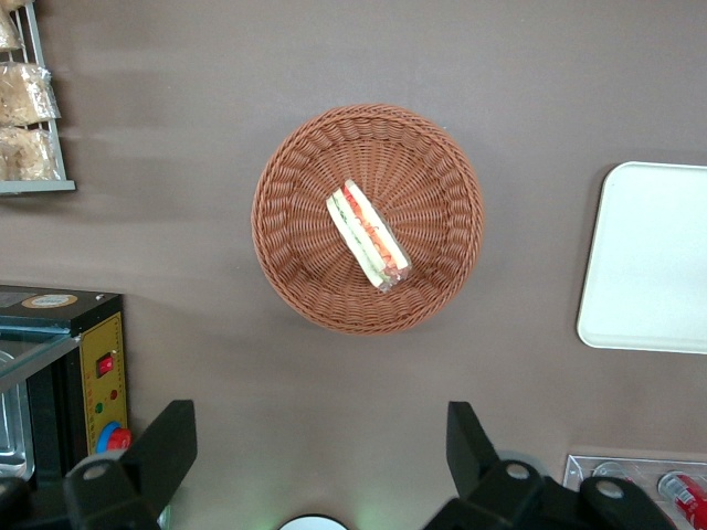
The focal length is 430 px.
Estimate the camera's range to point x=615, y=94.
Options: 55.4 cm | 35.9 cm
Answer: 55.4 cm
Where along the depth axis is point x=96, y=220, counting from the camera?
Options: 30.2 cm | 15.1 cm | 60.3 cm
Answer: 60.3 cm
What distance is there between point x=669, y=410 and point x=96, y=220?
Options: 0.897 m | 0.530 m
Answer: 0.897 m
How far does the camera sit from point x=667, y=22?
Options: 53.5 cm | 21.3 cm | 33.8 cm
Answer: 53.5 cm
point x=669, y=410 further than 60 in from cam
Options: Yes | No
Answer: No
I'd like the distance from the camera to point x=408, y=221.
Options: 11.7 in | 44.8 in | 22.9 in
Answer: 22.9 in
